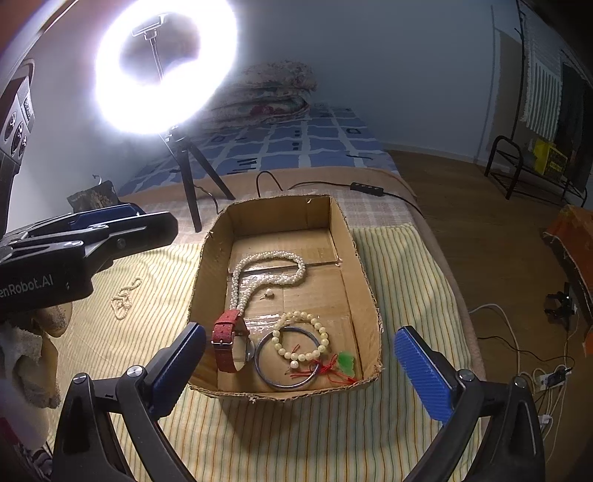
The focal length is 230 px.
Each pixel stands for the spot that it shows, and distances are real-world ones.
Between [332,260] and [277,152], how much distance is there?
1.695ft

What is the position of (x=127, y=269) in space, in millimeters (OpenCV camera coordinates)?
(-319, 22, 339)

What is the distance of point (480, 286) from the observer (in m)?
0.641

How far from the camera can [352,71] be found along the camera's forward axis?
110.0 cm

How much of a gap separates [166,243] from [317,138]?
792 mm

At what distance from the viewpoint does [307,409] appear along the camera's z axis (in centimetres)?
18.9

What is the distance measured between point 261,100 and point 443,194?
1.079 meters

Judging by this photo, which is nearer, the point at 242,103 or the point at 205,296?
the point at 205,296

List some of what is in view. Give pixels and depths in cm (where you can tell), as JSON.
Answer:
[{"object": "blue metal bangle", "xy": [285, 383]}, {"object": "yellow striped cloth", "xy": [315, 437], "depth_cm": 16.8}]

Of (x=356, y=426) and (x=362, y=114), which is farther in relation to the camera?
(x=362, y=114)

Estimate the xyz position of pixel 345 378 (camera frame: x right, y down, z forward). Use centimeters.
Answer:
(4.7, 12.1, 20.3)

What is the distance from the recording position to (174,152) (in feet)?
1.117

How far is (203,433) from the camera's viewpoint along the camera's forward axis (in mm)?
170

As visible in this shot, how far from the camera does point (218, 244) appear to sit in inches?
12.05

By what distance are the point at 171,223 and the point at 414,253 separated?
0.315 m

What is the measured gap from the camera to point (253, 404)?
19.5cm

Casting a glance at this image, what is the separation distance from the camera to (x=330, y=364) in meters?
0.211

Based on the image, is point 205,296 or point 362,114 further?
point 362,114
